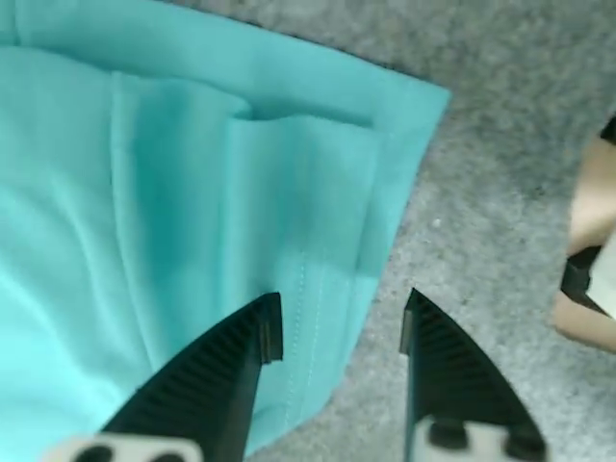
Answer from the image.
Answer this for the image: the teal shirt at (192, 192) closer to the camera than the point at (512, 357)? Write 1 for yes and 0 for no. 1
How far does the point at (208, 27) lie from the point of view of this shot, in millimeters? 107 mm or so.
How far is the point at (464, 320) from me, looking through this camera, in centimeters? 15.3 cm, roughly.
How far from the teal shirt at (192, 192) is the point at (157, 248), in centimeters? Around 2.0 cm.
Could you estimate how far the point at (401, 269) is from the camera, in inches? Somewhere near 5.6 in.
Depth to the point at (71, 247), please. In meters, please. That's 0.125 m.
